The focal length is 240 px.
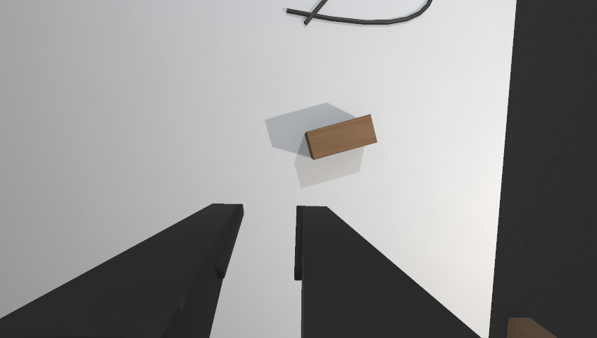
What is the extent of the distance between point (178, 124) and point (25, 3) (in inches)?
10.78

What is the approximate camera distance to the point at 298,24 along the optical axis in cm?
36.4

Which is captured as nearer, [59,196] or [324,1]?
[324,1]

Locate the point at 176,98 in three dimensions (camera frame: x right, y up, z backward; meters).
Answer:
(-0.185, 0.106, -0.371)

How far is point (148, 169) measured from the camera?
38.0 cm

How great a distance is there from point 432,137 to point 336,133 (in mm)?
171

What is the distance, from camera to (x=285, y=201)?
1.275 feet

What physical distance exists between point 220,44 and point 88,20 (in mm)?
195

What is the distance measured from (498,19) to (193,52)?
45.8 centimetres

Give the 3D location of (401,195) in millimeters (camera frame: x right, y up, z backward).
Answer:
(165, -42, -391)

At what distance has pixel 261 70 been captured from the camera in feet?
1.211

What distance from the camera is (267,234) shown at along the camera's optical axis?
1.290ft

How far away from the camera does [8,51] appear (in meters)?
0.361

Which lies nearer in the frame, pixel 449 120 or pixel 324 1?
pixel 324 1

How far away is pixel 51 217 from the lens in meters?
0.385

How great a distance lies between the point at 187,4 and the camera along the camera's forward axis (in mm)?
359
